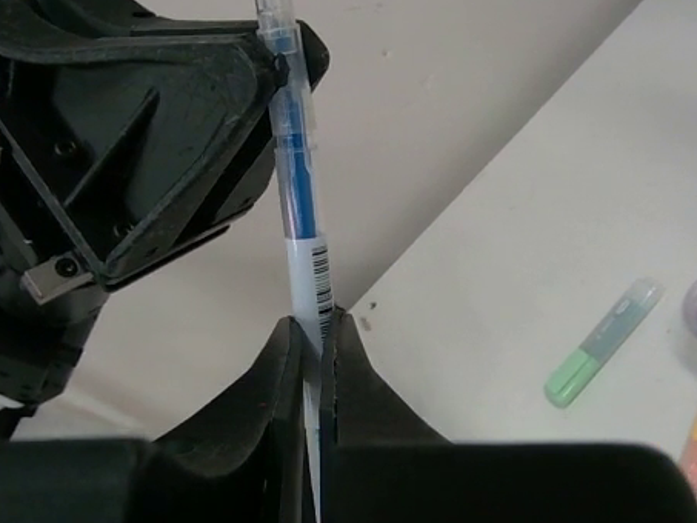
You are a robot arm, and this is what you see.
**Question:** Is the distance from the camera to the blue pen seen at column 297, row 183 smaller than the distance from the camera to the green marker seen at column 600, row 342? Answer yes or no.
**Answer:** Yes

**Question:** Is the distance from the camera to the surface at column 290, row 509 smaller than the distance from the camera to the surface at column 286, row 362? Answer yes or no.
**Answer:** Yes

**Question:** Is the distance from the camera to the surface at column 539, row 189 smaller than the distance from the camera to the surface at column 270, row 49? Answer yes or no.
**Answer:** No

**Question:** Is the distance from the camera to the surface at column 337, row 260 smaller than the distance from the camera to the surface at column 574, row 253? Answer yes or no.
**Answer:** No

**Question:** Please tell me the depth of the surface at column 460, row 108 as seen from the camera.
**Answer:** 0.719 metres

**Question:** distance the blue pen seen at column 297, row 183 and the surface at column 290, row 509
**Answer:** 0.076 metres

